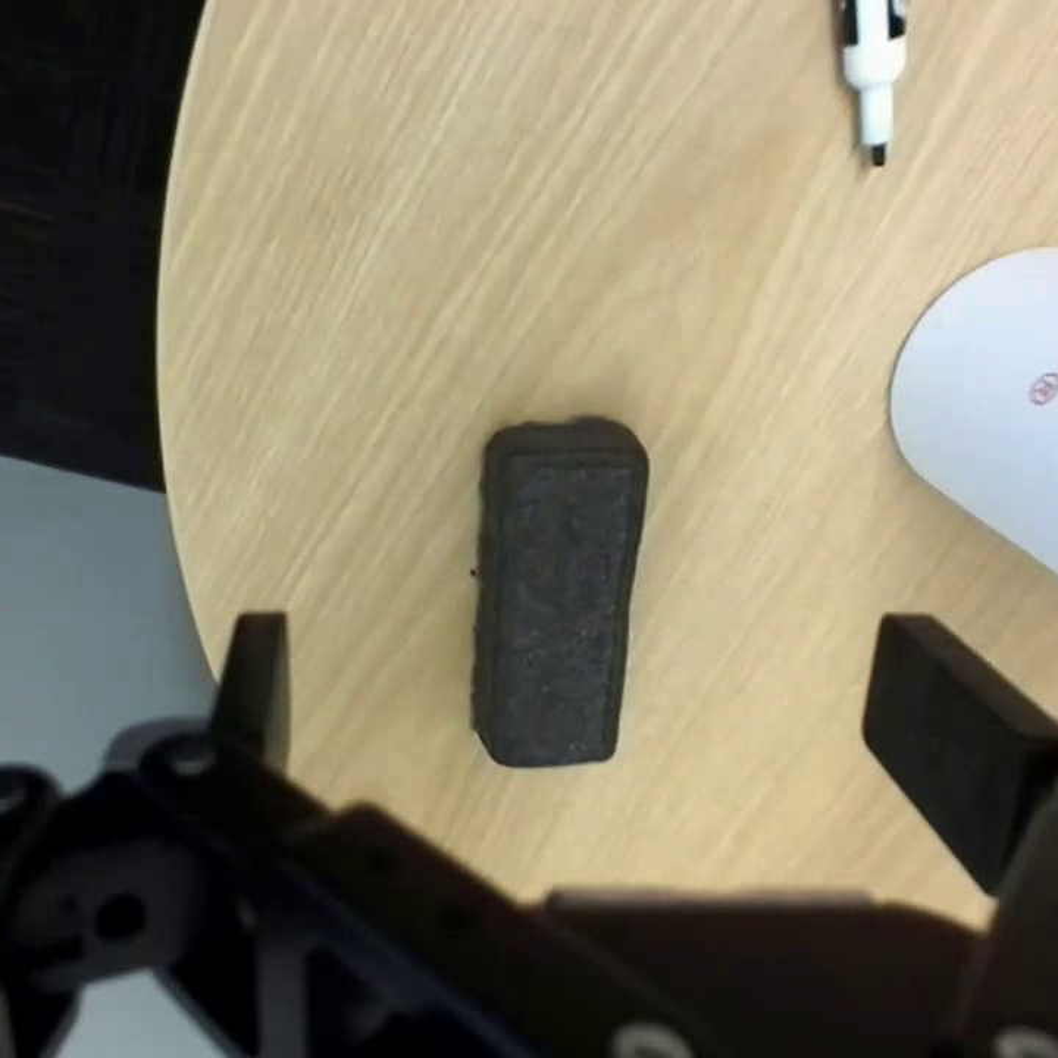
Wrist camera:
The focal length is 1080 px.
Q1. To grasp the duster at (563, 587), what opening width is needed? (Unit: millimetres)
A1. Approximately 50 mm.

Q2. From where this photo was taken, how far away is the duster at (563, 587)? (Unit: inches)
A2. Approximately 14.0 in.

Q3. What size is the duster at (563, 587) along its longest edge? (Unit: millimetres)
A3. Approximately 124 mm.

